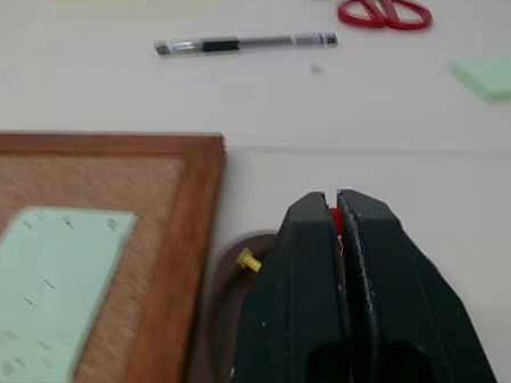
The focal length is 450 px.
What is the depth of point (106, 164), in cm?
22.3
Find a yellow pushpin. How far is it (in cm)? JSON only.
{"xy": [244, 259], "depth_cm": 17.5}
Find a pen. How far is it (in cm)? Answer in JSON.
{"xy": [303, 40], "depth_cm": 37.9}
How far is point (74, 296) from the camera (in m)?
0.163
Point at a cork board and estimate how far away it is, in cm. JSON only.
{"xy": [161, 177], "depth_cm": 21.6}
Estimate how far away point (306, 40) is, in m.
0.380
